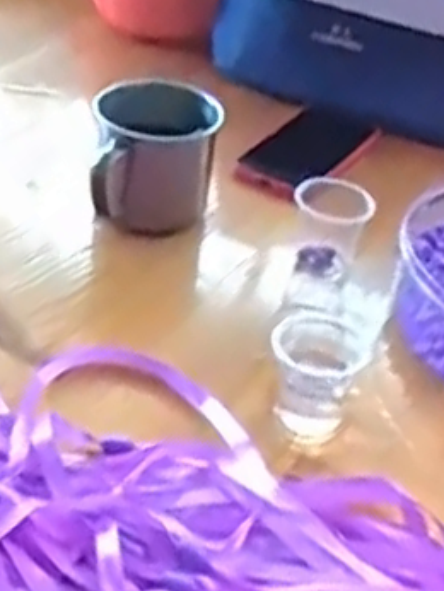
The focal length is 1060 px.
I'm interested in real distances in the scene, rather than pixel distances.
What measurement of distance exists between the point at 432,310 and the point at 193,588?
0.819 feet

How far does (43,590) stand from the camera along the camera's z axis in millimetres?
448

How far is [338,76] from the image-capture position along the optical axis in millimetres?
865

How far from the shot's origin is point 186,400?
577mm

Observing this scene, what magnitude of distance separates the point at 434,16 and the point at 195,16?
251 millimetres

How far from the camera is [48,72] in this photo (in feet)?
3.016

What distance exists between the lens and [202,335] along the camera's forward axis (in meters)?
0.693

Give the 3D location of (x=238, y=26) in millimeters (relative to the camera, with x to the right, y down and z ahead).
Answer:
(14, -229, 887)

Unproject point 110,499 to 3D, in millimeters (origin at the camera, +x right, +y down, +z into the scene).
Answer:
(-50, 92, 484)

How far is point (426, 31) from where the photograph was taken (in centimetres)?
83.9

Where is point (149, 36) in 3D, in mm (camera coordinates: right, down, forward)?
(-68, -244, 982)

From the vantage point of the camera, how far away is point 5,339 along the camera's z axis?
0.611m

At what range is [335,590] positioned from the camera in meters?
0.443

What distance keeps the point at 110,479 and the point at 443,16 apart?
1.655ft

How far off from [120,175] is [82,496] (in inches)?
9.68

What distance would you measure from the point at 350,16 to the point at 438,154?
132mm

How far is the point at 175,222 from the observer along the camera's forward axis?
0.706m
